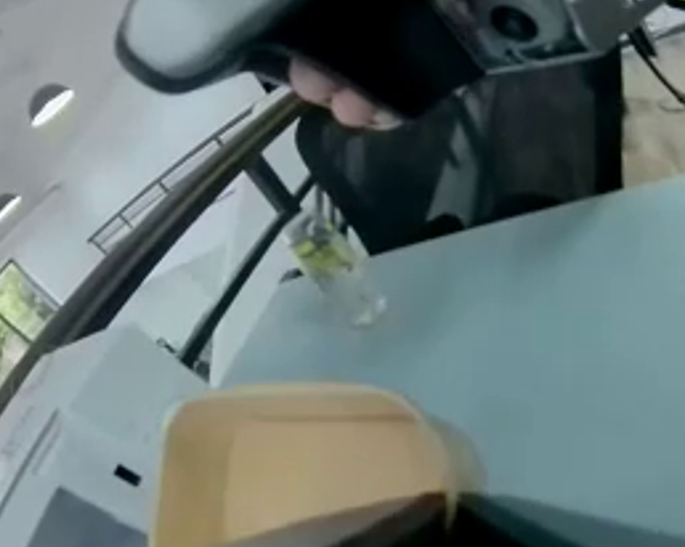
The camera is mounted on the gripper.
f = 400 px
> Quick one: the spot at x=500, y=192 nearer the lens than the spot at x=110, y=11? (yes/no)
yes
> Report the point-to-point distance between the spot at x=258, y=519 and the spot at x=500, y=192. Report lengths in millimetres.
approx 556 millimetres
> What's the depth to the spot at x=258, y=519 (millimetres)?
Looks like 171 millimetres.
